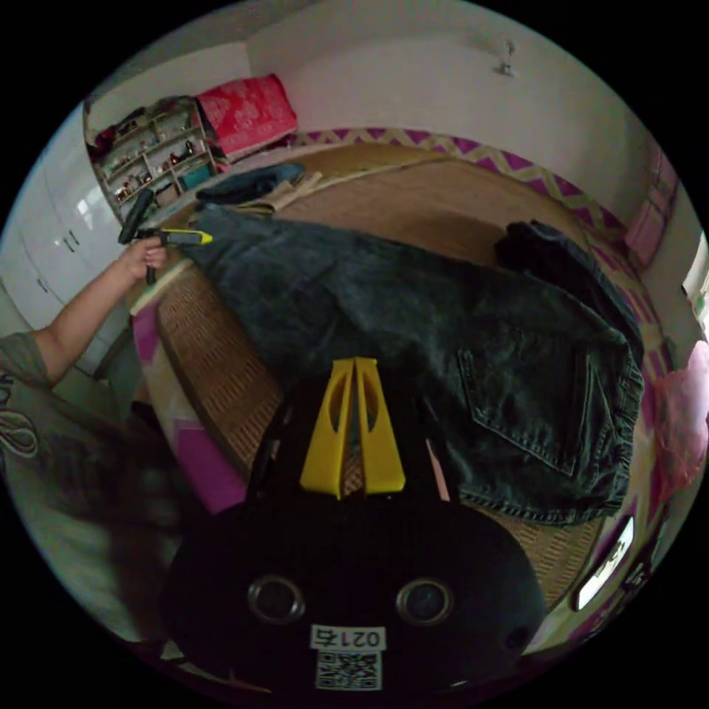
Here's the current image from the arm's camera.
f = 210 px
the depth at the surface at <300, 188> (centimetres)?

About 57cm.

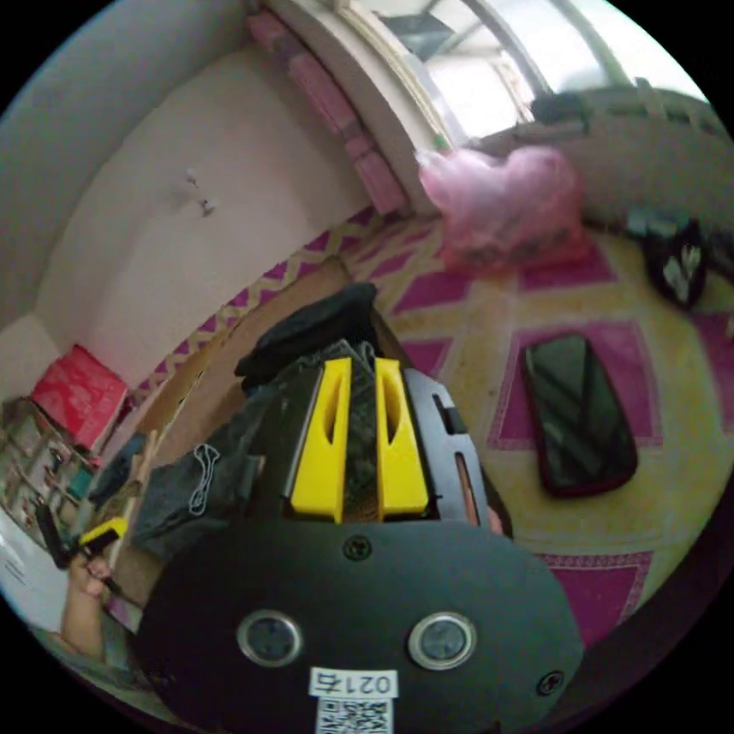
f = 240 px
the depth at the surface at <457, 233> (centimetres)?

About 58cm.

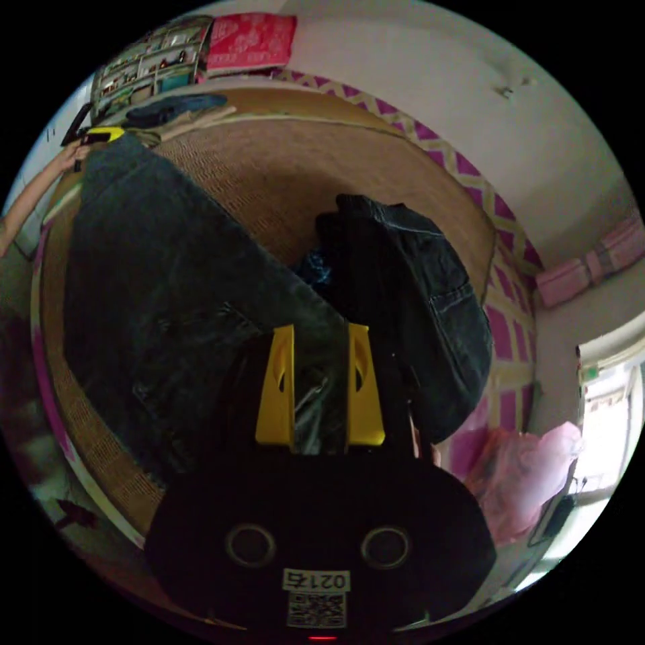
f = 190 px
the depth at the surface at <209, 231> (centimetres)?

About 27cm.

